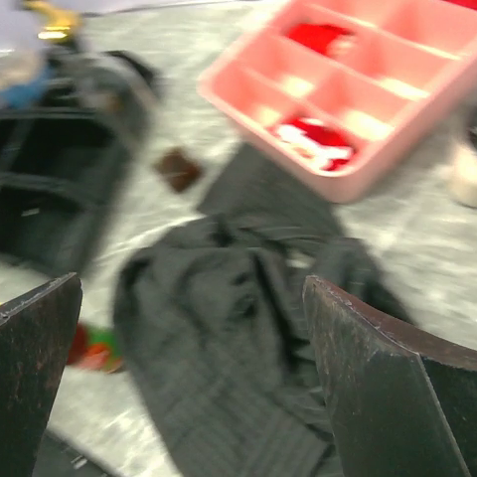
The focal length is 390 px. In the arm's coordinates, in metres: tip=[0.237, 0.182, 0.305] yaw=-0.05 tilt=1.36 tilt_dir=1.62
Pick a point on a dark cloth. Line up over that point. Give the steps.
Dark cloth: at (210, 322)
Going straight down, the gripper lands at: (325, 376)
Error right in the picture ≈ -0.108 m
Error up in the picture ≈ 0.058 m
Picture right, in the arm's axes = (cos(yaw), sin(yaw)) = (cos(-0.05), sin(-0.05)) = (0.999, -0.050)
Picture up, in the arm's axes = (-sin(yaw), cos(yaw)) = (0.050, 0.999)
Move = error right × picture right + error up × picture up = -0.108 × (0.999, -0.050) + 0.058 × (0.050, 0.999) = (-0.105, 0.063) m
Goal = tip + move = (0.237, 0.182) + (-0.105, 0.063) = (0.132, 0.245) m
Length of the move = √((-0.105)² + 0.063²) = 0.122 m
Lined up before moving (within 0.02 m)? 0.122 ≥ 0.02, so no
